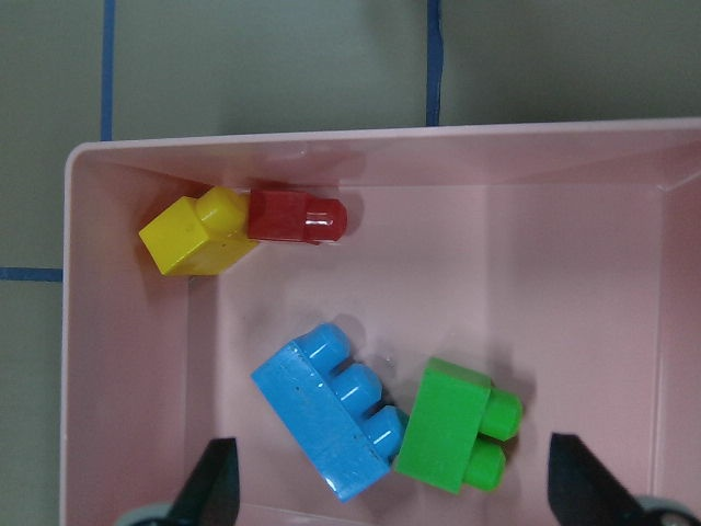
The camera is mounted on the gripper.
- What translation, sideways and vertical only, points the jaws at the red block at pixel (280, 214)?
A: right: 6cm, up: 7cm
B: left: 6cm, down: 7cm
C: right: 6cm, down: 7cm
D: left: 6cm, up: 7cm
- D
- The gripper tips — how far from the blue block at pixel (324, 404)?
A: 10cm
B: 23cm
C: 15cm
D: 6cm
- C
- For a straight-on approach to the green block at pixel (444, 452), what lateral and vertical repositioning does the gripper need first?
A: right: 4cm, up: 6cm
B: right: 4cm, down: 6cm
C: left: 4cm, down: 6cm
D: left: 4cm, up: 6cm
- B
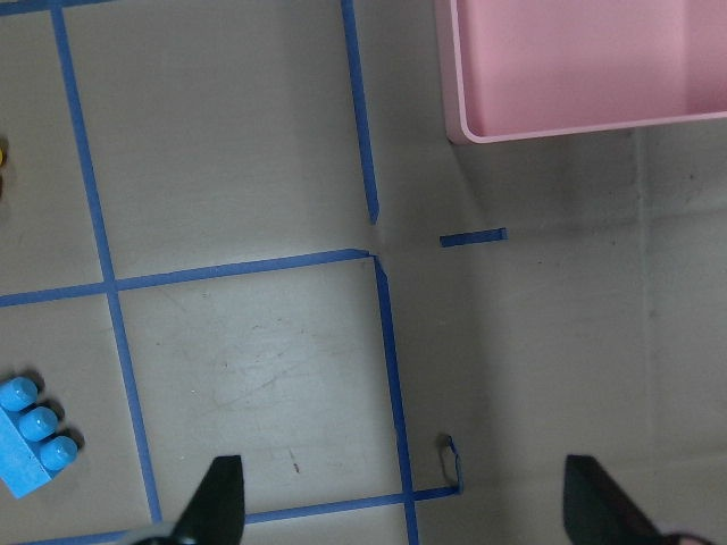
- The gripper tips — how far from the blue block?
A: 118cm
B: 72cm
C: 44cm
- C
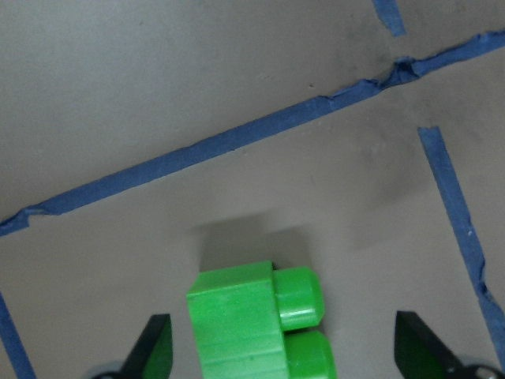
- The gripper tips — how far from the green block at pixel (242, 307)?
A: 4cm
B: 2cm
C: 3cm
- B
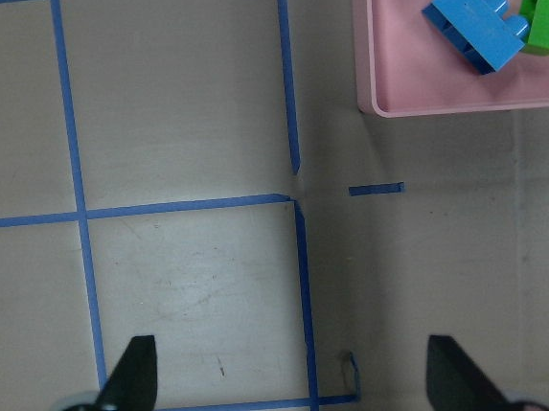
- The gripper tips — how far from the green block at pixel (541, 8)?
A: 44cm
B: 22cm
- A
